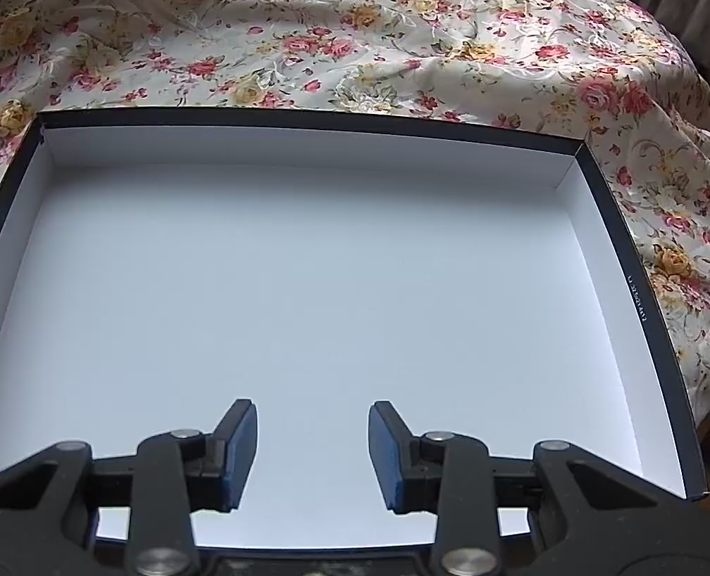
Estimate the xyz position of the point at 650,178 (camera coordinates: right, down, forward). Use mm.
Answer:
(223, -81, 344)

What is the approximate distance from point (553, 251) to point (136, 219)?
0.760 ft

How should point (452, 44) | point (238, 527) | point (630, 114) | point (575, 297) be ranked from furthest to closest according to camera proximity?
point (452, 44) → point (630, 114) → point (575, 297) → point (238, 527)

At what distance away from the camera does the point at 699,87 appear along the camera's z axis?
401 mm

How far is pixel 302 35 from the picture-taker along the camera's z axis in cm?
39.1

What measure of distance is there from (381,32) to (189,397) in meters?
0.334

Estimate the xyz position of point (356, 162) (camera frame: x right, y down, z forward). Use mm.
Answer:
(1, -71, 292)

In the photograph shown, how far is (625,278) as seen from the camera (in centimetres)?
25.2

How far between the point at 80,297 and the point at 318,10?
1.015ft

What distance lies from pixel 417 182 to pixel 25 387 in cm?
23.4

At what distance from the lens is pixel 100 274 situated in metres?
0.236

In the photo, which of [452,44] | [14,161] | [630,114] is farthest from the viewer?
[452,44]

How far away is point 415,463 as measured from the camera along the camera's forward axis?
0.308 feet

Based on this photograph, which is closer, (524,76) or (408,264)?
(408,264)

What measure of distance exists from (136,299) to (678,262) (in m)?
0.323

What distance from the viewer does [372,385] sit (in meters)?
0.228

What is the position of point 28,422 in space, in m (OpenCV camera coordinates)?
(-0.140, 0.059, 0.190)

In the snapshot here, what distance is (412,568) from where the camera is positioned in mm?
56

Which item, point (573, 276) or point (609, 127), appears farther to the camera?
point (609, 127)

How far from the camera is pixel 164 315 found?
23.0 centimetres

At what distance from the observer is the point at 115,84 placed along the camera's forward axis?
328 mm

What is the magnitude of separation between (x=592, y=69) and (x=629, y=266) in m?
0.169

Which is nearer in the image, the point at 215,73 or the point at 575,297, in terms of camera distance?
the point at 575,297
